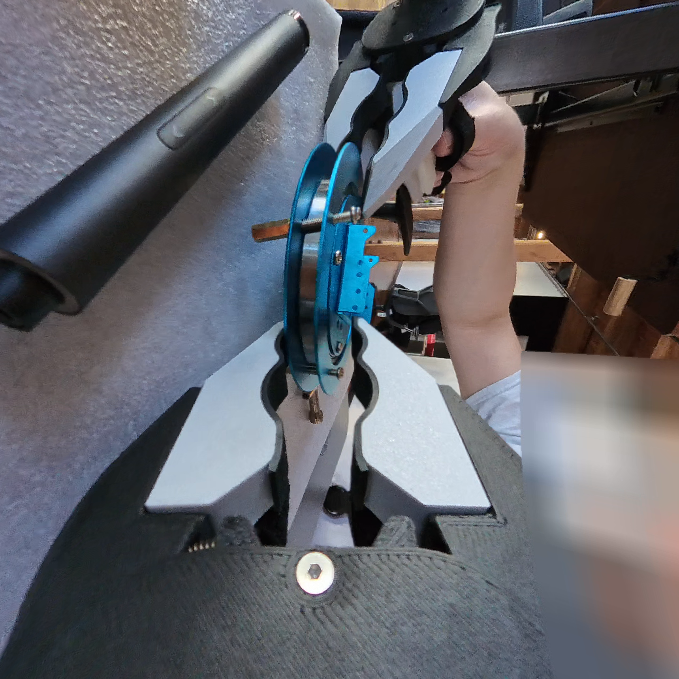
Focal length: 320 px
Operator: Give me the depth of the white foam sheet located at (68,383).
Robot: Its depth is about 0.069 metres.
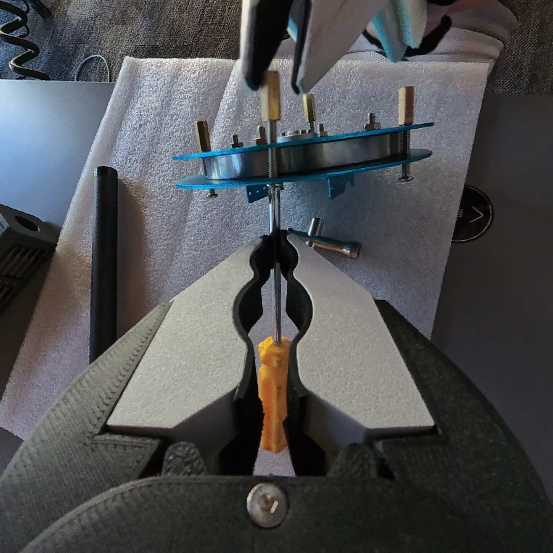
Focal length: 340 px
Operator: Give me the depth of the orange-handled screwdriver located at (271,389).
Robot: Its depth is about 0.161 metres.
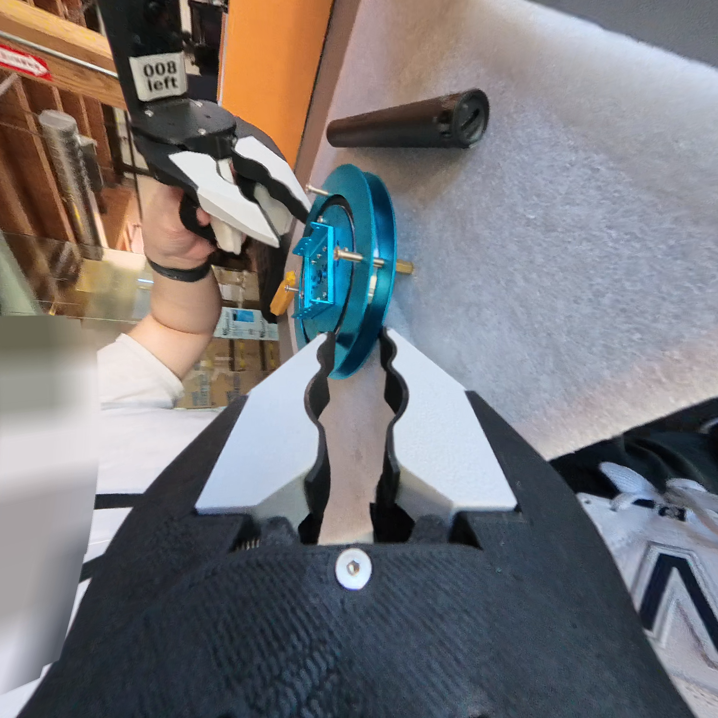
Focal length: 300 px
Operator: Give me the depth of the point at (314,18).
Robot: Its depth is about 0.281 metres.
